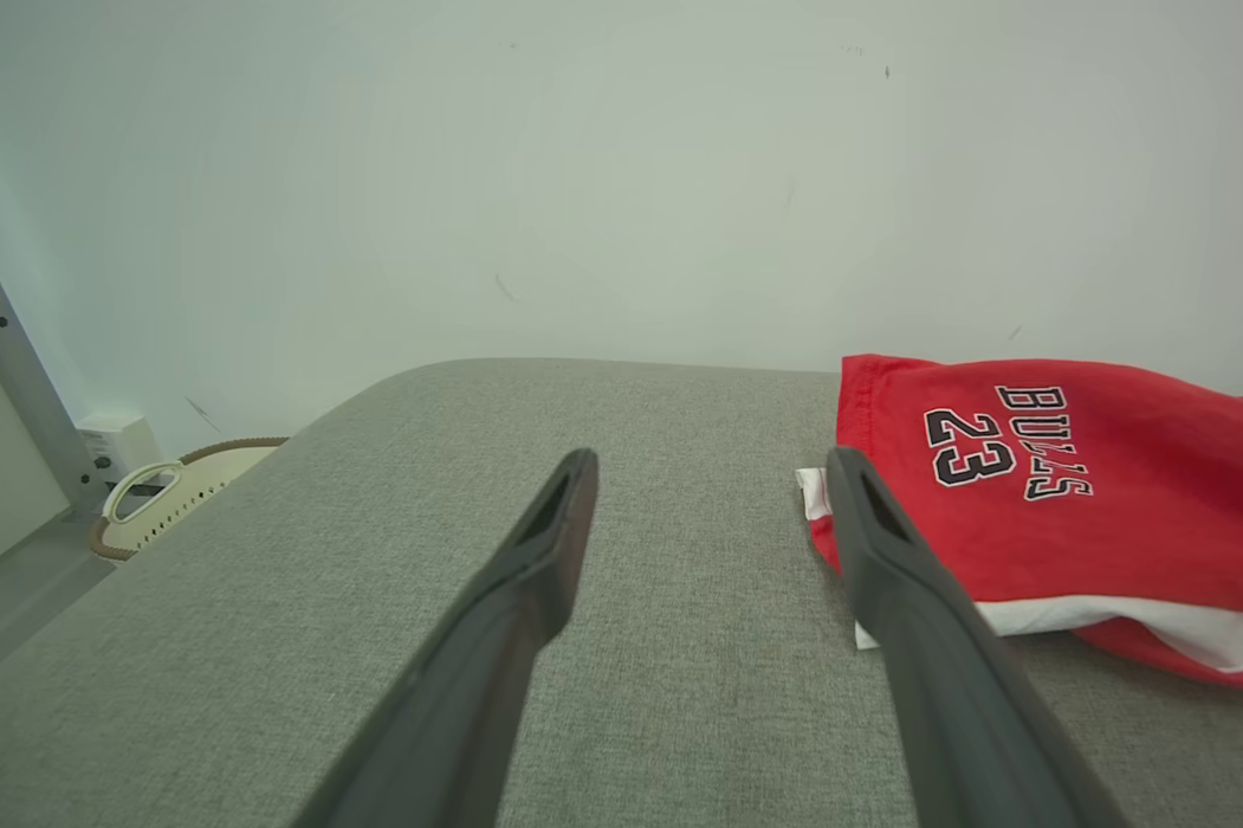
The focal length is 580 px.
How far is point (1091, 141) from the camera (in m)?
0.518
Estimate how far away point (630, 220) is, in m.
0.584
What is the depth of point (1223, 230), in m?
0.538
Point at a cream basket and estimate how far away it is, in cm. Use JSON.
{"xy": [218, 463], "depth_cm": 70.6}
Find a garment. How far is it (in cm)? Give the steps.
Location: (1174, 518)
Edge pixels: (1147, 662), (1152, 372)
Span in the image = sqrt((1152 - 1147)^2 + (662 - 372)^2) = 290 px
Actual span: about 11.0 cm
Depth = focal length * actual span / span in the image = 580 * 11.0 / 290 = 22.0 cm
